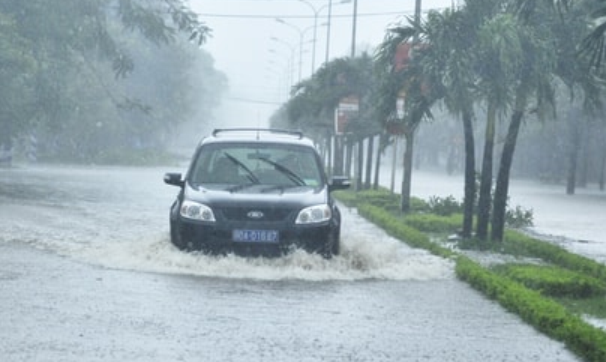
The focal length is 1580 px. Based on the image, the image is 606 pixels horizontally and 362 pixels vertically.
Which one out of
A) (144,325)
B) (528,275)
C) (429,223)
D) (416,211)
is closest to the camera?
(144,325)

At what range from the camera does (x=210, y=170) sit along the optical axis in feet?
64.2

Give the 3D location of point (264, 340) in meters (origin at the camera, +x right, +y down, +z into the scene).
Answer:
(-0.29, 1.21, 12.01)

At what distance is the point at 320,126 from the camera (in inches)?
2433

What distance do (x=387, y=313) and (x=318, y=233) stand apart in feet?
13.0

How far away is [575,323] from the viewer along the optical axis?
1307cm

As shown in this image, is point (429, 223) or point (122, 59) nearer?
point (429, 223)

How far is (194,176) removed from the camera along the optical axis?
19536 mm

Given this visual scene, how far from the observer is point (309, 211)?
60.4 ft

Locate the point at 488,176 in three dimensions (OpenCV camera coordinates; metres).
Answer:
(2.89, -0.07, 24.63)

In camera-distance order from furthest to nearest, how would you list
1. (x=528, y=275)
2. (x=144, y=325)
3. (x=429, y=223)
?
(x=429, y=223) → (x=528, y=275) → (x=144, y=325)

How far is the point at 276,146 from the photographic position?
66.1 ft

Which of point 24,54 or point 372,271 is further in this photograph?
point 24,54

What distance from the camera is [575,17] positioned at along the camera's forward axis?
75.2 feet

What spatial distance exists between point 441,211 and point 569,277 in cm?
1748

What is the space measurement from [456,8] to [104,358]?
14866 millimetres

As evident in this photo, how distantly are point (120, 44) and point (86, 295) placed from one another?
2412 inches

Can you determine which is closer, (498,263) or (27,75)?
(498,263)

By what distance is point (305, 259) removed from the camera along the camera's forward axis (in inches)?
716

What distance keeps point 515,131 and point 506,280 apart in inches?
271

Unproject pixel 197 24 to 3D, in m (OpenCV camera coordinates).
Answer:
(-3.33, -4.91, 49.88)

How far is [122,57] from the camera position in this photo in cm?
4995

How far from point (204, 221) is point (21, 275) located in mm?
2478
